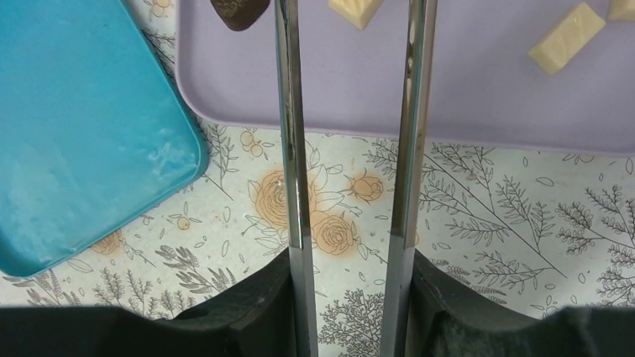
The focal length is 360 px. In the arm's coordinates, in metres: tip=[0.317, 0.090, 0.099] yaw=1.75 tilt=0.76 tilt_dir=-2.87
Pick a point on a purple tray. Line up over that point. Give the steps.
Purple tray: pixel (606, 109)
Going straight down, the gripper lands at: (366, 213)
Offset right in the image ≈ 0.146 m
Offset up in the image ≈ 0.064 m
Image right, in the arm's axes = (cos(yaw), sin(yaw)) = (cos(1.75), sin(1.75)) = (-0.178, 0.984)
Image up, in the arm's axes = (-sin(yaw), cos(yaw)) = (-0.984, -0.178)
Move = offset right × image right + offset up × image up = 0.146 × (-0.178, 0.984) + 0.064 × (-0.984, -0.178) = (-0.089, 0.132) m
New position = tip + move = (0.317, 0.090) + (-0.089, 0.132) = (0.228, 0.222) m
Length of the move = √((-0.089)² + 0.132²) = 0.159 m
Lined up to begin with (within 0.02 m)? 0.159 ≥ 0.02, so no
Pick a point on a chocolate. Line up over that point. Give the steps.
Chocolate: pixel (238, 13)
Going straight down, the gripper lands at: (366, 213)
Offset right in the image ≈ -0.075 m
Offset up in the image ≈ 0.123 m
Image right, in the arm's axes = (cos(yaw), sin(yaw)) = (cos(1.75), sin(1.75)) = (-0.178, 0.984)
Image up, in the arm's axes = (-sin(yaw), cos(yaw)) = (-0.984, -0.178)
Move = offset right × image right + offset up × image up = -0.075 × (-0.178, 0.984) + 0.123 × (-0.984, -0.178) = (-0.108, -0.096) m
New position = tip + move = (0.317, 0.090) + (-0.108, -0.096) = (0.209, -0.006) m
Length of the move = √((-0.108)² + (-0.096)²) = 0.144 m
Lined up to begin with (within 0.02 m)? 0.144 ≥ 0.02, so no
